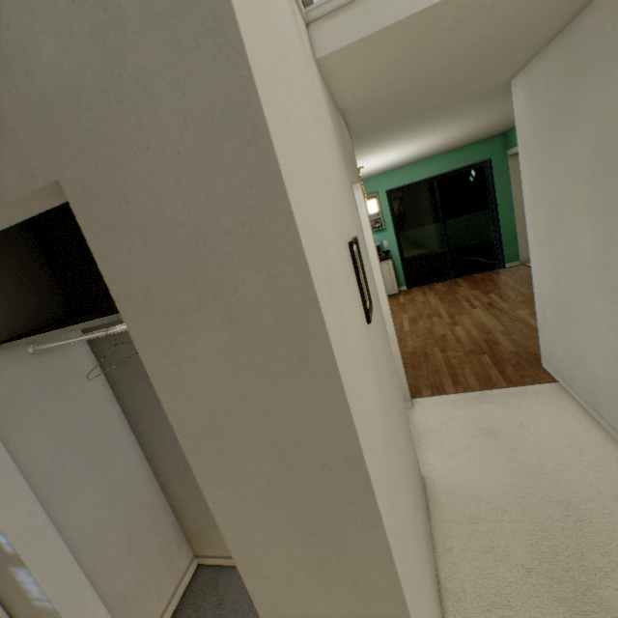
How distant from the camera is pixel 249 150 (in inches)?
19.8

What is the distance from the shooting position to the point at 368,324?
3.74 feet

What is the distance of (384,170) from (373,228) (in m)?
1.19

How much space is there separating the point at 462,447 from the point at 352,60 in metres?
2.56

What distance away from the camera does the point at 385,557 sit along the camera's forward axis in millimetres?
713

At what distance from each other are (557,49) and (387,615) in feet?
9.09

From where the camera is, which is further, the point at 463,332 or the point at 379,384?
the point at 463,332

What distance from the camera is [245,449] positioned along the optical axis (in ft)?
2.32

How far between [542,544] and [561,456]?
2.24 ft

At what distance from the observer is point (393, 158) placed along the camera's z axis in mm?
4703

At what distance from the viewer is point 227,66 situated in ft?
1.55

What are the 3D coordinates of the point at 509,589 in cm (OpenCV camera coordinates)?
(96, 135, 148)

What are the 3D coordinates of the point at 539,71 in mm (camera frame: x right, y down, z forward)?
(1496, -1540, 2008)

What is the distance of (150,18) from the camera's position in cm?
48

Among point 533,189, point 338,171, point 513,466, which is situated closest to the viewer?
point 338,171

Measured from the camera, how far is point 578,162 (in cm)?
181

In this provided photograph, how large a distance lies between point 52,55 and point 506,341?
4.22 metres

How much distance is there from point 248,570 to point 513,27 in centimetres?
245

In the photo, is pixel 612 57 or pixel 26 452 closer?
pixel 26 452

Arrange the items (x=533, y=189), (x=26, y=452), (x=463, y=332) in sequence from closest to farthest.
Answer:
(x=26, y=452)
(x=533, y=189)
(x=463, y=332)

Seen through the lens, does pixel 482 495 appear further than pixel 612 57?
Yes

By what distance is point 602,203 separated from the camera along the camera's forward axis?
1.70 metres

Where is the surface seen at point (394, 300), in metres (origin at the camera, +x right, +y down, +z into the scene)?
(1.76, -0.17, 6.37)
